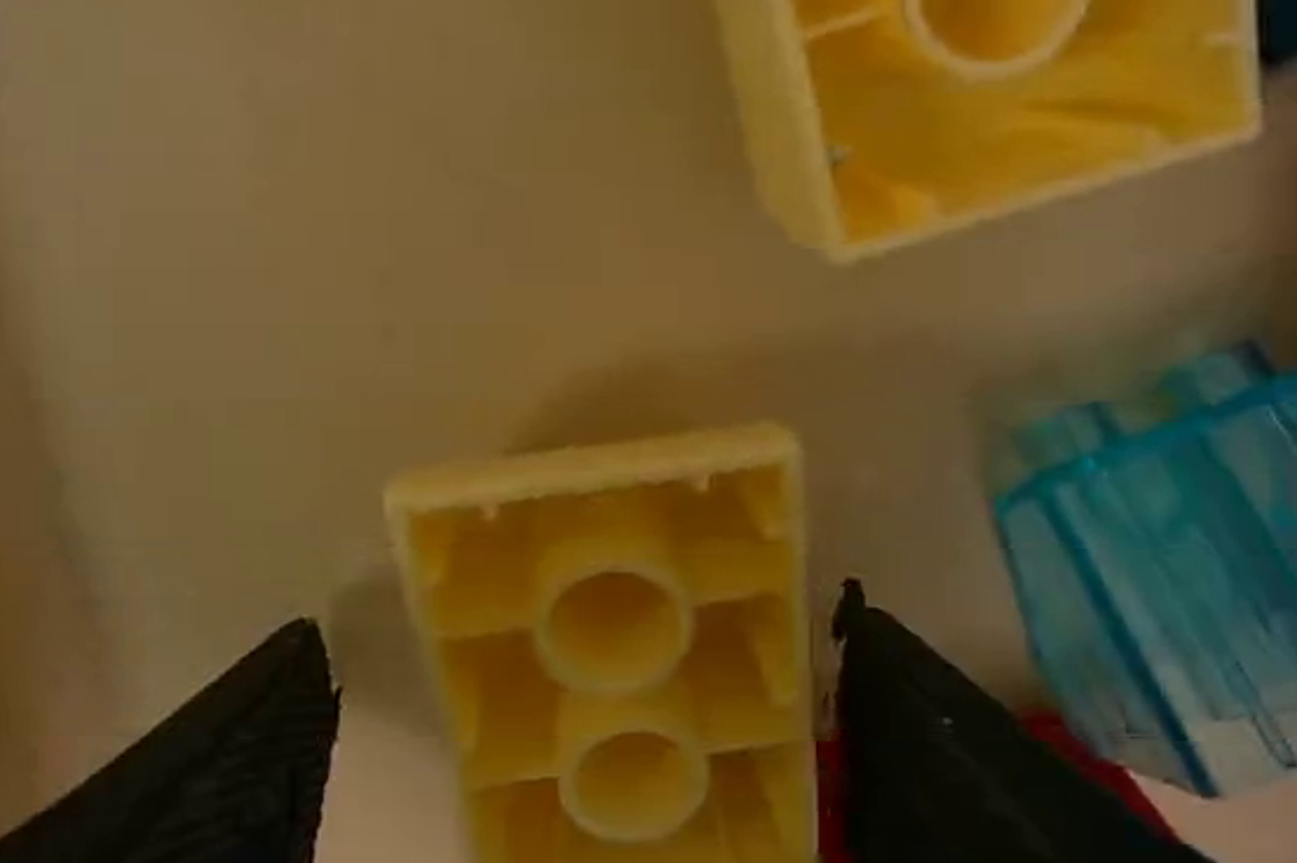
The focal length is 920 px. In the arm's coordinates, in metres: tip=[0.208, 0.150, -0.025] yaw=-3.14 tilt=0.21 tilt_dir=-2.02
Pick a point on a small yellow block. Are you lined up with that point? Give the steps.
Small yellow block: at (622, 758)
Where the gripper would land: (587, 664)
Error right in the picture ≈ 0.002 m
Error up in the picture ≈ 0.000 m
Picture right, in the arm's axes = (cos(yaw), sin(yaw)) = (cos(-3.14), sin(-3.14)) = (-1.000, -0.002)
Picture up, in the arm's axes = (-sin(yaw), cos(yaw)) = (0.002, -1.000)
Move = error right × picture right + error up × picture up = 0.002 × (-1.000, -0.002) + 0.000 × (0.002, -1.000) = (-0.002, 0.000) m
New position = tip + move = (0.208, 0.150) + (-0.002, 0.000) = (0.206, 0.150) m
Distance to move = √((-0.002)² + 0.000²) = 0.002 m
Lined up (within 0.02 m)? 0.002 < 0.02, so yes
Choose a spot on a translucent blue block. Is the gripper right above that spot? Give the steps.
Translucent blue block: at (1173, 561)
Where the gripper would land: (587, 664)
Error right in the picture ≈ 0.056 m
Error up in the picture ≈ 0.013 m
Picture right, in the arm's axes = (cos(yaw), sin(yaw)) = (cos(-3.14), sin(-3.14)) = (-1.000, -0.002)
Picture up, in the arm's axes = (-sin(yaw), cos(yaw)) = (0.002, -1.000)
Move = error right × picture right + error up × picture up = 0.056 × (-1.000, -0.002) + 0.013 × (0.002, -1.000) = (-0.056, -0.013) m
New position = tip + move = (0.208, 0.150) + (-0.056, -0.013) = (0.152, 0.137) m
Distance to move = √((-0.056)² + (-0.013)²) = 0.057 m
Lined up (within 0.02 m)? 0.057 ≥ 0.02, so no
